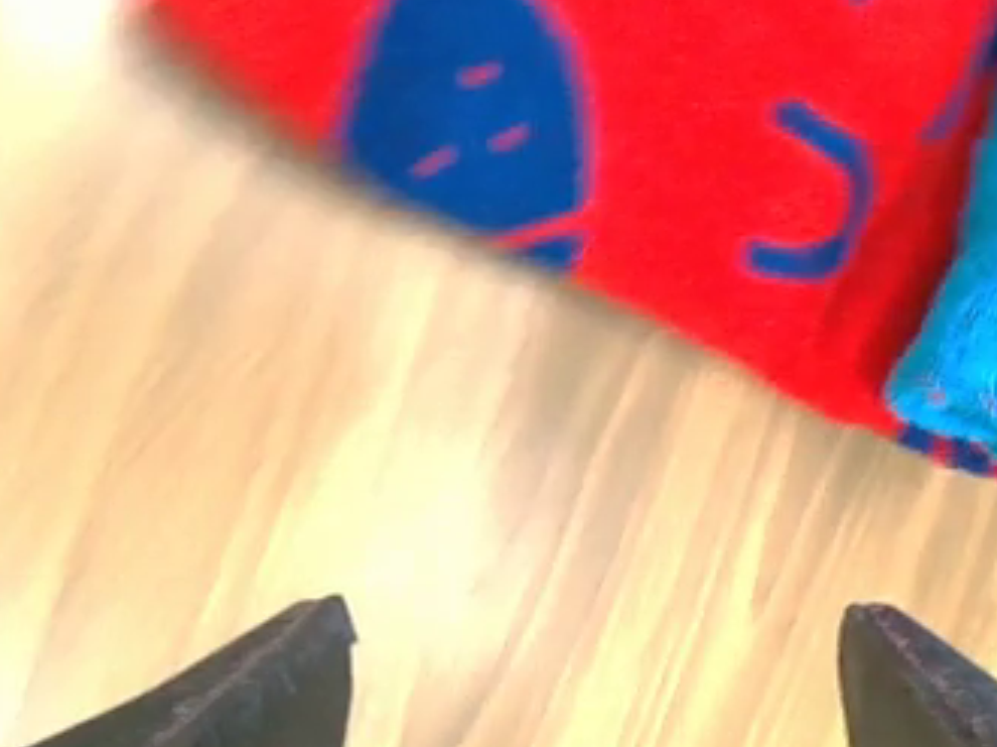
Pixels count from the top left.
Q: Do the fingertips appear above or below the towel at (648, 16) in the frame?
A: Below.
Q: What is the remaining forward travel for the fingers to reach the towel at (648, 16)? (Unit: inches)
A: 6.5 inches.
